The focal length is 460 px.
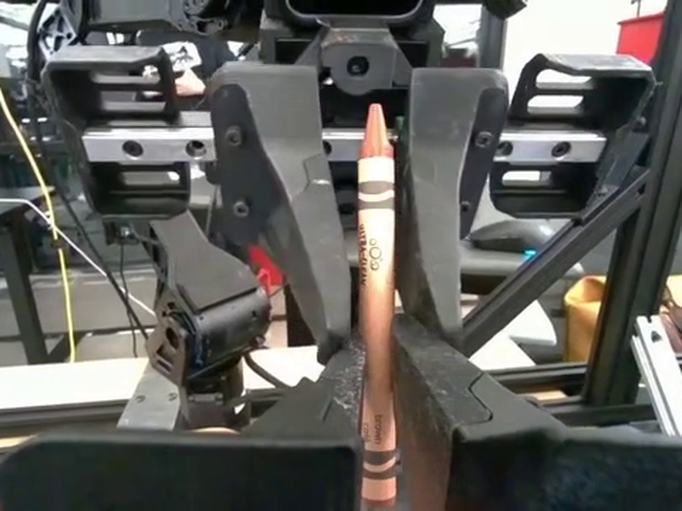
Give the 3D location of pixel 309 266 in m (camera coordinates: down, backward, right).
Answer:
(0.002, -0.101, -0.007)

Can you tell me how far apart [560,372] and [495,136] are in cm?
39.8

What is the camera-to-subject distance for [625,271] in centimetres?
37.9

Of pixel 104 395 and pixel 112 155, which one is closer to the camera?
pixel 112 155

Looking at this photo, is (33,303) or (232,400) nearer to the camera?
(232,400)

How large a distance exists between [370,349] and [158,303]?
1.001ft

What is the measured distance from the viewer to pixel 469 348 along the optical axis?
37.8 cm

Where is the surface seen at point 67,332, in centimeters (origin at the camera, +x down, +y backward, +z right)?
(35.6, -203.0, -125.7)

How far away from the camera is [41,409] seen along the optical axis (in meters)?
0.411

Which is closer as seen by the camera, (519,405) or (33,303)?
(519,405)

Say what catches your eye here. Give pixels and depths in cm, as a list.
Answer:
- brown crayon (371,284): 9.9 cm

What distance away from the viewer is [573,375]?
0.459 meters

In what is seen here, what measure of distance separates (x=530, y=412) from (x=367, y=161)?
0.198 ft

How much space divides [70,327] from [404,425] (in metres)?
2.346

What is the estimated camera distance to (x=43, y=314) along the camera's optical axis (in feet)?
7.057

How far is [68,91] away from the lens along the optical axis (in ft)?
0.439

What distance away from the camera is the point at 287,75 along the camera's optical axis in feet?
0.401

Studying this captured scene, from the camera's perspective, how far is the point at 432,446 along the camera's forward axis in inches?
2.55
